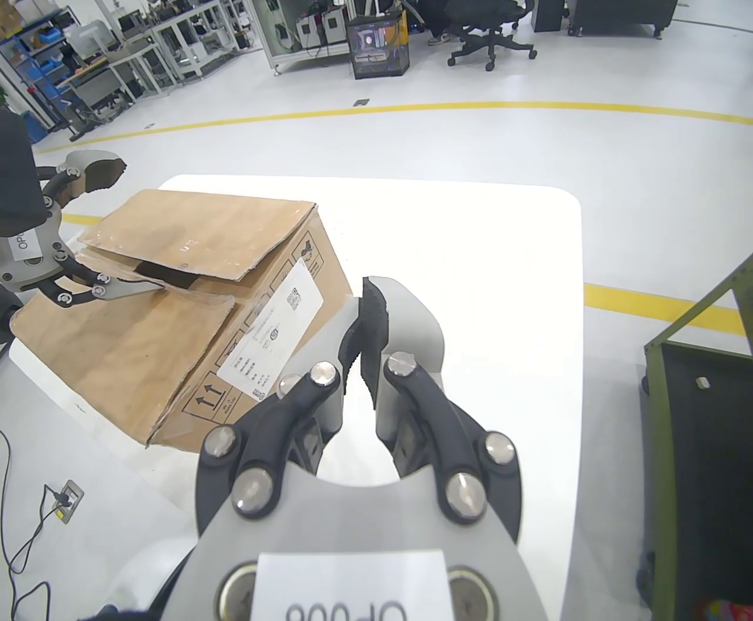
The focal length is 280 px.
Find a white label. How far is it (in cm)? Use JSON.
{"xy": [270, 329], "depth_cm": 26.3}
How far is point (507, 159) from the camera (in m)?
1.505
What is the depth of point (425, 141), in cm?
175.3
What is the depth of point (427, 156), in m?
1.657
